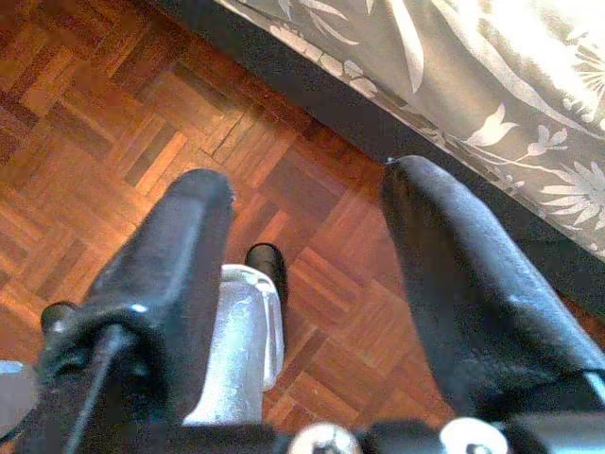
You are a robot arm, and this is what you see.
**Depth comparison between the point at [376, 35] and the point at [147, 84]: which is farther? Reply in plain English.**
The point at [147, 84] is the more distant one.

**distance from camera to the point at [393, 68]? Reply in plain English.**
I'd say 13.9 inches.

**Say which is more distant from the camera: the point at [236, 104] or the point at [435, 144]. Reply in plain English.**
The point at [236, 104] is the more distant one.

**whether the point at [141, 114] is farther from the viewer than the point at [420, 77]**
Yep

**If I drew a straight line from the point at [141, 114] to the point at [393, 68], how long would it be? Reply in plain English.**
Somewhere around 19.4 inches.

